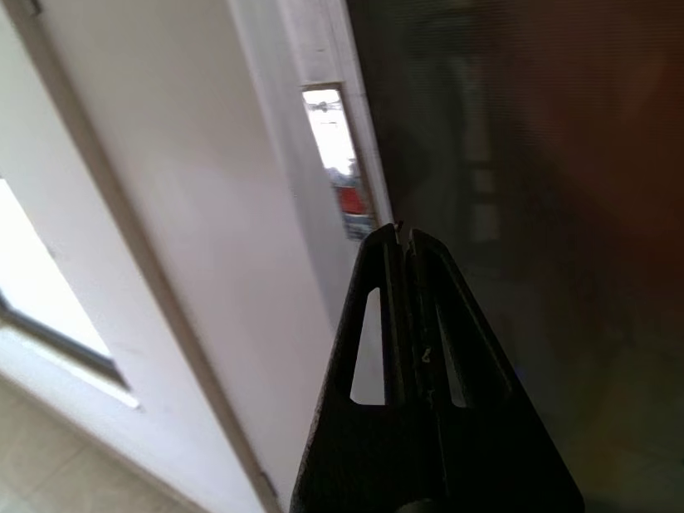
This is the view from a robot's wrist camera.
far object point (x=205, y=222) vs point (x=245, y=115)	Point (x=205, y=222).
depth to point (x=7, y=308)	217 cm.
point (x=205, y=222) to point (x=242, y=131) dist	19 cm.
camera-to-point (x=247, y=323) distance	84 cm.
